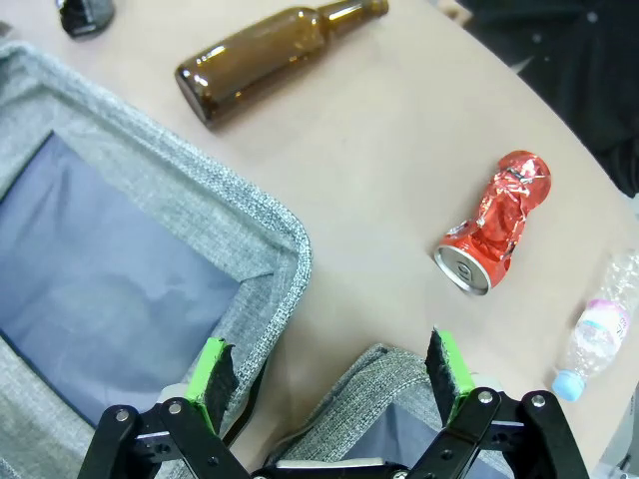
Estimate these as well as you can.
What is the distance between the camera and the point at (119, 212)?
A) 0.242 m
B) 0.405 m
A

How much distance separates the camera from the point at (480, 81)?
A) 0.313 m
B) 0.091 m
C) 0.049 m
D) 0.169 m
A

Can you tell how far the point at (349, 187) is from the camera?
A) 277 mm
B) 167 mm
A

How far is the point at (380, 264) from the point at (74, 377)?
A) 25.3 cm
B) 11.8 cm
A

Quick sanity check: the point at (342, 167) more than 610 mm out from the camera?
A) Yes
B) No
B

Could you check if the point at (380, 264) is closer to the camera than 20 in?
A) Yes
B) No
A

